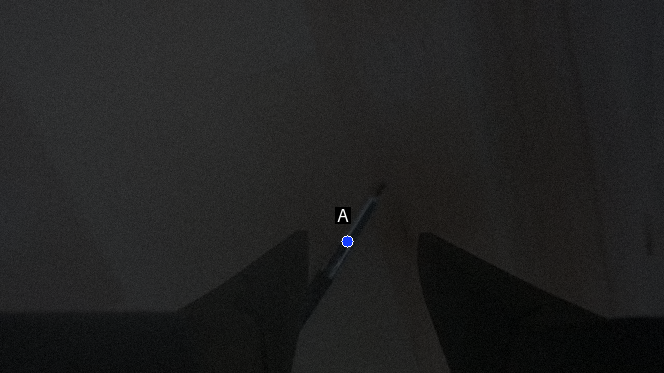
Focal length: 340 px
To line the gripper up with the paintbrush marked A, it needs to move 0.5 centimetres to the left.
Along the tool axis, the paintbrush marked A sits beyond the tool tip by 0.5 centimetres.
